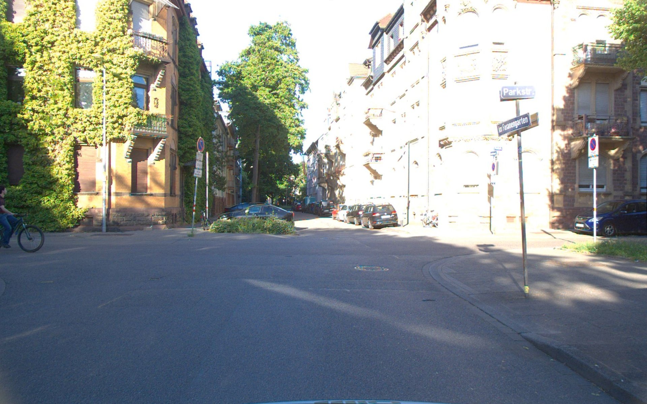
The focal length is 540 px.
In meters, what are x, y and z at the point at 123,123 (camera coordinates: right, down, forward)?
(-9.42, -3.30, 24.92)

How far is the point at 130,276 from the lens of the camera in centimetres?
1060

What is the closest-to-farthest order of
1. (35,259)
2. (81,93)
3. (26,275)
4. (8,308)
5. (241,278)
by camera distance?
(8,308), (241,278), (26,275), (35,259), (81,93)

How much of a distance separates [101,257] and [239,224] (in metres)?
12.8

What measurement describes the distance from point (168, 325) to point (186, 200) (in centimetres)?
2813

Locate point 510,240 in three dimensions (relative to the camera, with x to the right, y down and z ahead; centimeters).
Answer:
(688, 150, 2058)

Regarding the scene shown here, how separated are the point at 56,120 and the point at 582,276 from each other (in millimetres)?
22336

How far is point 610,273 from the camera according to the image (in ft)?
33.6

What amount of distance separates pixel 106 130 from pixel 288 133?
2376cm

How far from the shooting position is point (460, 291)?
928 cm

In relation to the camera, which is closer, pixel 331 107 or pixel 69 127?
pixel 69 127

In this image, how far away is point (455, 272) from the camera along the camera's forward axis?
37.9 feet

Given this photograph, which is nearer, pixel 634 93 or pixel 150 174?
pixel 150 174

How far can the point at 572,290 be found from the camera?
8.88 metres

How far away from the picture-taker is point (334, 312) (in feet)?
24.2

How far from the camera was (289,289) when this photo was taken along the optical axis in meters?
9.08

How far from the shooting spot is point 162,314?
7179 millimetres

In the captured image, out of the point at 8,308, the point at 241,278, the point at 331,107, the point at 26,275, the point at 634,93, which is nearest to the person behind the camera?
the point at 8,308

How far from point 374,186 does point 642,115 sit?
25293mm

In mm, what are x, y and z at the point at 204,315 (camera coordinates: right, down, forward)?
(-1610, 1441, 7049)

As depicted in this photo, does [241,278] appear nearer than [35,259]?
Yes

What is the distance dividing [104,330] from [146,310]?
1.11 meters

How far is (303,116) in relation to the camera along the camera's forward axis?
4918 cm
